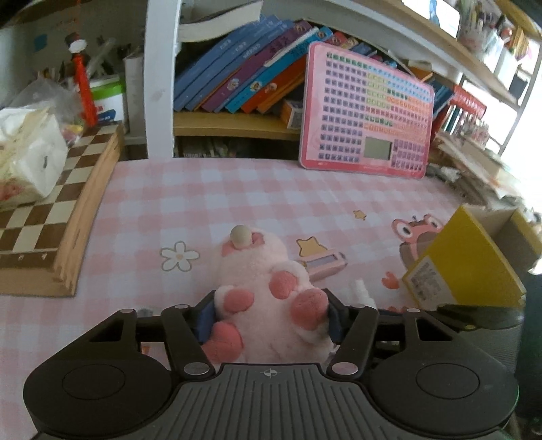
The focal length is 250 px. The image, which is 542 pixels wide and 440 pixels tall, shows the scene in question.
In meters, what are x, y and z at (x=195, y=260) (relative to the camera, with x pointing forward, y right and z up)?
(0.237, -0.074, -0.026)

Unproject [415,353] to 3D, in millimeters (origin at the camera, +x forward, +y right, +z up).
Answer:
(60, 43, -36)

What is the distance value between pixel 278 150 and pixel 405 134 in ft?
0.855

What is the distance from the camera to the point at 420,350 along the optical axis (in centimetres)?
6.1

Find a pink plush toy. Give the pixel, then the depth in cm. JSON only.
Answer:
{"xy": [268, 291], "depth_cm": 12.5}

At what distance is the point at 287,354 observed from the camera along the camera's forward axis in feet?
0.354

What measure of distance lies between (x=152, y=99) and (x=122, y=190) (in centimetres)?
12.8

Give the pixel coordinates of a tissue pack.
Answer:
(27, 162)

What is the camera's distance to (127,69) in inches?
11.20

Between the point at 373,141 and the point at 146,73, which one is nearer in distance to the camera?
the point at 146,73

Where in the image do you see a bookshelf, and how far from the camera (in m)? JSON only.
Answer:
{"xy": [237, 125], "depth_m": 0.381}

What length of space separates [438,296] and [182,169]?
1.187 feet

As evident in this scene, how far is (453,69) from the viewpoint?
584 millimetres

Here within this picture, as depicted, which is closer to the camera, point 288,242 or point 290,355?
point 290,355

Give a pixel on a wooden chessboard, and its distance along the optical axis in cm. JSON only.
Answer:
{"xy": [58, 210], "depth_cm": 17.8}

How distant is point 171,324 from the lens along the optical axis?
3.25 inches

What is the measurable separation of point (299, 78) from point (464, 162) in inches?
15.95

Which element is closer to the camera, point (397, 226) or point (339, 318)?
point (339, 318)

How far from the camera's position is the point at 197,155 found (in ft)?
1.269

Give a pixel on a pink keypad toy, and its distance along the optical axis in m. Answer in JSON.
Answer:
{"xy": [366, 115], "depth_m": 0.387}

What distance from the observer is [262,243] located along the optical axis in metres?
0.147

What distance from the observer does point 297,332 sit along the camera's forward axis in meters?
0.112
